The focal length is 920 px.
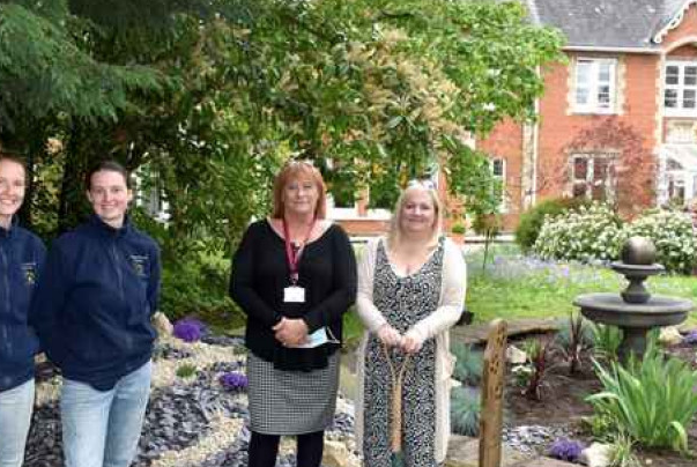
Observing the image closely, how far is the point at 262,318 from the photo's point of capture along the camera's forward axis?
13.1 ft

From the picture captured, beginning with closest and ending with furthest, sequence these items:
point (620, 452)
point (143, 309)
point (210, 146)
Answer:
point (143, 309), point (620, 452), point (210, 146)

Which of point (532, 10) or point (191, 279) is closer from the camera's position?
point (191, 279)

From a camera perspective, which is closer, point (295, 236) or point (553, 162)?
point (295, 236)

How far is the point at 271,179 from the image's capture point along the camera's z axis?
27.8ft

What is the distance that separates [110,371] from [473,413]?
3225 mm

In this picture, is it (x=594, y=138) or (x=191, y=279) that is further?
(x=594, y=138)

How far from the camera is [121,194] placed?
359 cm

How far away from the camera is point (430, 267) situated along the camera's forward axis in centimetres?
415

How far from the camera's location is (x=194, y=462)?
4863 mm

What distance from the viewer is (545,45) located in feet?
33.4

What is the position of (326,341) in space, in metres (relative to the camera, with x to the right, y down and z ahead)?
(-0.10, 0.48, 4.05)

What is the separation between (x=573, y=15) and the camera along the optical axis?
29852 mm

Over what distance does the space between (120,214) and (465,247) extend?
18.8 meters

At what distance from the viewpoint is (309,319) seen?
155 inches

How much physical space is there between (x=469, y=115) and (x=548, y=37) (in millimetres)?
2265

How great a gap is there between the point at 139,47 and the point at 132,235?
229 cm

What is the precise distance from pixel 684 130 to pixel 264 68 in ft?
88.6

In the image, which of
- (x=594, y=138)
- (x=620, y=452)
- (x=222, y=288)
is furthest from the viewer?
(x=594, y=138)

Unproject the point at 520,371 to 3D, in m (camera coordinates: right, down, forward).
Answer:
(1.40, 1.12, 7.41)

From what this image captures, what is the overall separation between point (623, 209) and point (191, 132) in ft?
57.9

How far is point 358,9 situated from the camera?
781cm

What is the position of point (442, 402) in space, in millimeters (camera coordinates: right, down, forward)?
(434, 786, 4230)
